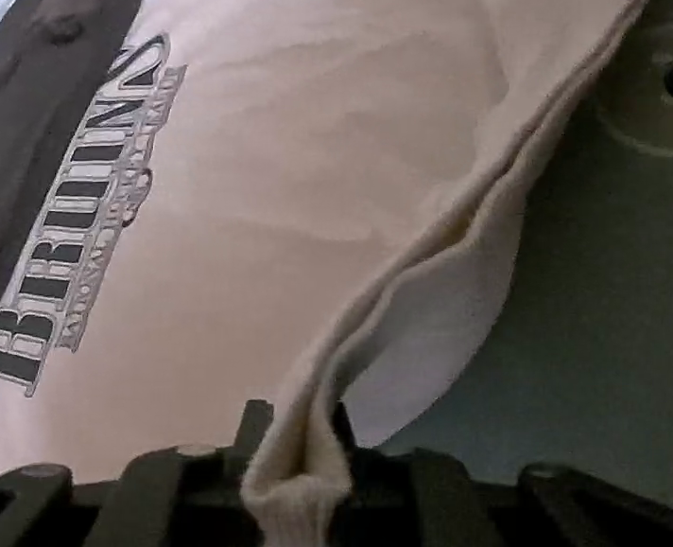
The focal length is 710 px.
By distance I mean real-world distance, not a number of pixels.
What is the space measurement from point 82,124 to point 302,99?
167 mm

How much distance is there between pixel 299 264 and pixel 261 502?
0.19m

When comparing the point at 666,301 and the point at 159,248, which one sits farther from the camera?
the point at 159,248

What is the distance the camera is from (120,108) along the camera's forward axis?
0.40 meters

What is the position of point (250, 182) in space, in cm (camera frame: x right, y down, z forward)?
(-3.9, -4.2, 32.1)

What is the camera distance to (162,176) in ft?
1.16

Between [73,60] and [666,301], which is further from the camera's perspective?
[73,60]

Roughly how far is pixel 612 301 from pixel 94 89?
1.125 ft

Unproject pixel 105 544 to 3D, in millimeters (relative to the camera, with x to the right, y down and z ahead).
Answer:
(-27, 32, 76)

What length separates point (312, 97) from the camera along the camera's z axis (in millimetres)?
324

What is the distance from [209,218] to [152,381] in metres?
0.08

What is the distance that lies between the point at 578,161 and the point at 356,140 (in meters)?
0.10

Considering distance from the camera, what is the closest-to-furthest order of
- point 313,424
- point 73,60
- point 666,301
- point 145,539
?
point 145,539
point 313,424
point 666,301
point 73,60

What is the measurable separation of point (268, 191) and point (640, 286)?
0.549 feet

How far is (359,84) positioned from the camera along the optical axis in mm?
313

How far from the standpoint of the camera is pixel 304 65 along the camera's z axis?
0.34m

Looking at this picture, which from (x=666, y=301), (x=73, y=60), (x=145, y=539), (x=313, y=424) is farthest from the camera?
(x=73, y=60)

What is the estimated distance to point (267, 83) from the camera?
1.126 ft

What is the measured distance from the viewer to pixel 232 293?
0.30 m

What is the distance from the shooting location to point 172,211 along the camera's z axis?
0.34 m

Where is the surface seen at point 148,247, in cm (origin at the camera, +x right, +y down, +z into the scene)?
(-9.1, -1.2, 33.6)

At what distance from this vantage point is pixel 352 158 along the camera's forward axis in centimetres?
29.8

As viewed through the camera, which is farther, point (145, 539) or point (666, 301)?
point (666, 301)
